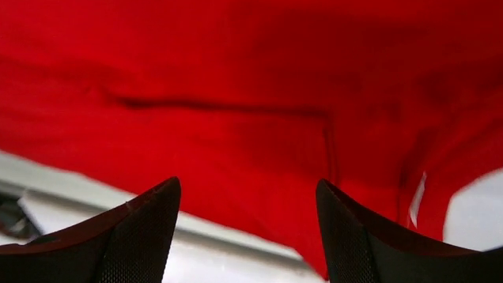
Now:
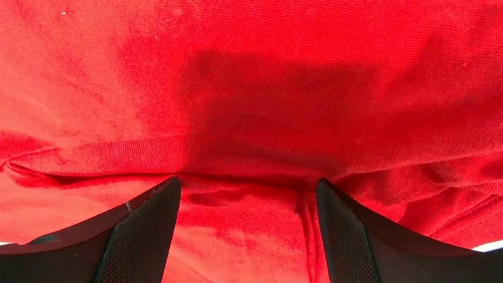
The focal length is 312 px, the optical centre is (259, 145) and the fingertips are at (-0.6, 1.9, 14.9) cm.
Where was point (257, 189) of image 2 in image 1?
[284, 120]
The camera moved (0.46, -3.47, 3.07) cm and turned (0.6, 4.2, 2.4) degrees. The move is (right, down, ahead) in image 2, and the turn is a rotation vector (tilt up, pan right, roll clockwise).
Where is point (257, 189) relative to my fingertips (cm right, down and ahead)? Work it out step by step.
Same point in image 1: (284, 120)
Lens distortion: small
Without the rotation = (284, 120) rotated by (-0.6, -4.2, -2.4) degrees = (260, 123)
Parallax in y = 123 - 189 = -66 px
Pixels from centre = 123 - 145 = -22 px
Depth = (focal length * move down - pixels from centre * move ahead) / parallax = (312 * (-3.47) - (-22) * 3.07) / (-66) = (-1082.64 - (-67.54)) / (-66) = -1015.1 / (-66) = 15.4 cm
Right of the camera = (x - centre x) * depth / focal length = (257 - 259) * 15.4 / 312 = -0.1 cm
Down from the camera = (y - centre y) * depth / focal length = (189 - 145) * 15.4 / 312 = 2.2 cm
From the fingertips = (right, down, depth) - fingertips = (-0.1, 2.2, 15.4) - (-0.6, 1.9, 14.9) = (0.5, 0.3, 0.5) cm
Is that point where the fingertips would close? yes
